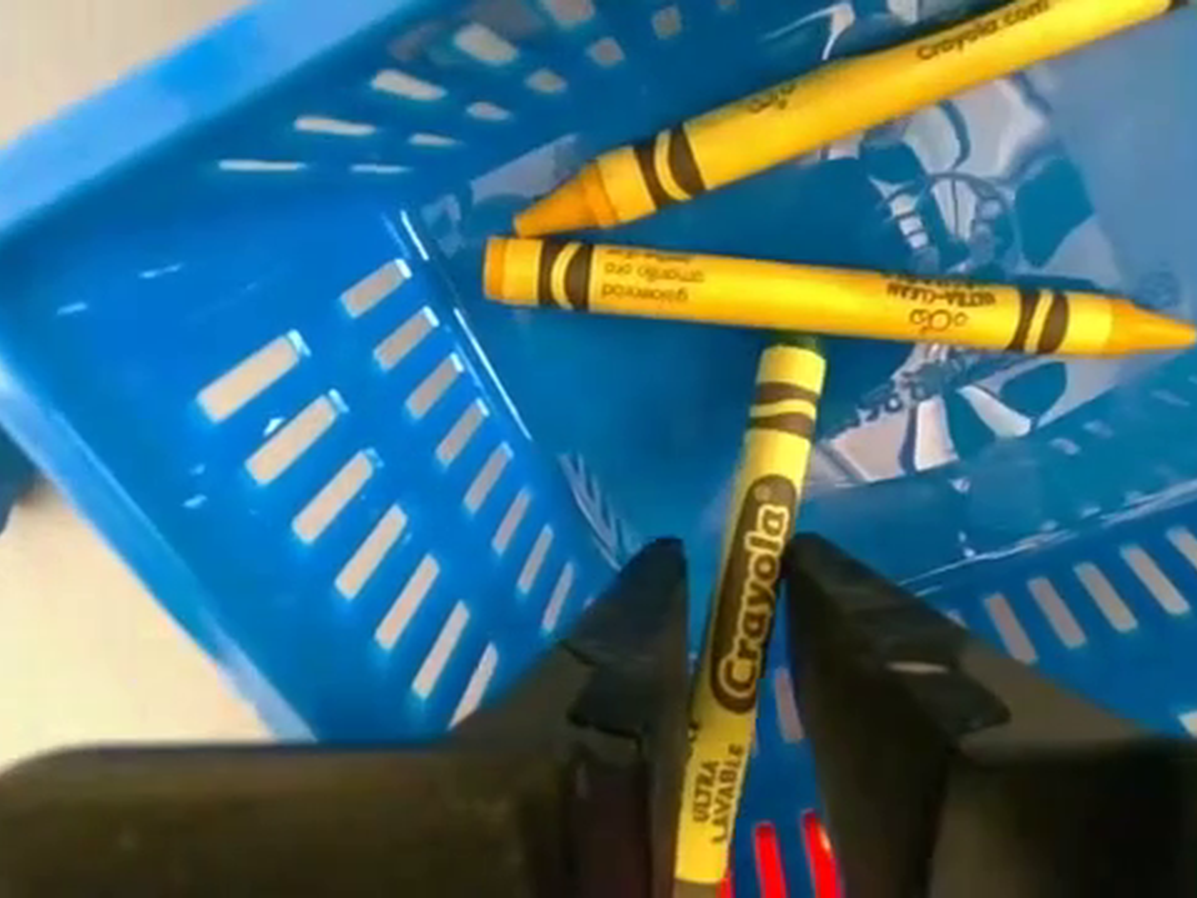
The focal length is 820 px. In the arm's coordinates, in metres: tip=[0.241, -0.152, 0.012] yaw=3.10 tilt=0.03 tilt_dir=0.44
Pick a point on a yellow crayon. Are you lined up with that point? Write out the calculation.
Yellow crayon: at (869, 88)
Where the gripper would land: (730, 582)
Gap right in the picture ≈ 0.013 m
Gap up in the picture ≈ 0.062 m
Picture right, in the arm's axes = (cos(yaw), sin(yaw)) = (cos(3.10), sin(3.10)) = (-0.999, 0.042)
Picture up, in the arm's axes = (-sin(yaw), cos(yaw)) = (-0.042, -0.999)
Move = gap right · picture right + gap up · picture up = 0.013 · (-0.999, 0.042) + 0.062 · (-0.042, -0.999) = (-0.016, -0.061) m
Goal = tip + move = (0.241, -0.152) + (-0.016, -0.061) = (0.225, -0.213) m
Distance to move = √((-0.016)² + (-0.061)²) = 0.063 m
Lined up (within 0.02 m)? 0.063 ≥ 0.02, so no
